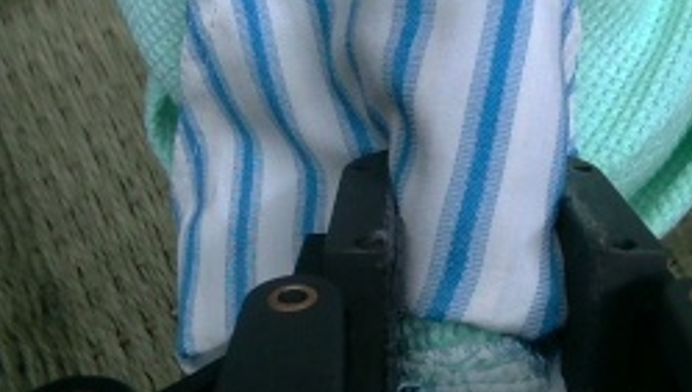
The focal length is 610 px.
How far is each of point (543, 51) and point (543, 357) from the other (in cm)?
4.3

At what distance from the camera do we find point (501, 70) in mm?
79

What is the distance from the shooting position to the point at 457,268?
0.269ft

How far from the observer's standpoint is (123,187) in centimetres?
24.9

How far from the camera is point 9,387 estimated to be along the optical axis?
0.653ft

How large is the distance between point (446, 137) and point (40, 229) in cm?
21.1

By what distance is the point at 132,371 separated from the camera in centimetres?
22.6

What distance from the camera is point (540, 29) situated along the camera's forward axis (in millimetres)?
79

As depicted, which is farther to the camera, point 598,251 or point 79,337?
point 79,337

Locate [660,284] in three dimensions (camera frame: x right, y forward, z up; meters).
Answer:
(0.039, 0.071, -0.011)

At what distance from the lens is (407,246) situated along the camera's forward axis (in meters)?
0.085

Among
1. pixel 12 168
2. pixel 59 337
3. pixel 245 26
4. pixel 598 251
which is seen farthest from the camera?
pixel 12 168

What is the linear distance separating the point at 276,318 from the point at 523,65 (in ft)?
0.150

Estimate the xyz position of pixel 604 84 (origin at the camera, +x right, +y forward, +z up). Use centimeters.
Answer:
(4.3, 9.6, 1.9)

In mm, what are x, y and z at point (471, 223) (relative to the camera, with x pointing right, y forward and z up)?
(17, 82, -4)

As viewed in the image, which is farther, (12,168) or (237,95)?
(12,168)

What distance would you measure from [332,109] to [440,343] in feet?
0.133

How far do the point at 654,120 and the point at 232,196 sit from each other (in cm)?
7.3

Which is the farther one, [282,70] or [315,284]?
[282,70]

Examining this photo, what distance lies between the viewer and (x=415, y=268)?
0.084m

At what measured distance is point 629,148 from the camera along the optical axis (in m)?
0.099

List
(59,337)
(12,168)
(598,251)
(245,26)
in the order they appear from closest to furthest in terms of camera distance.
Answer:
(598,251), (245,26), (59,337), (12,168)
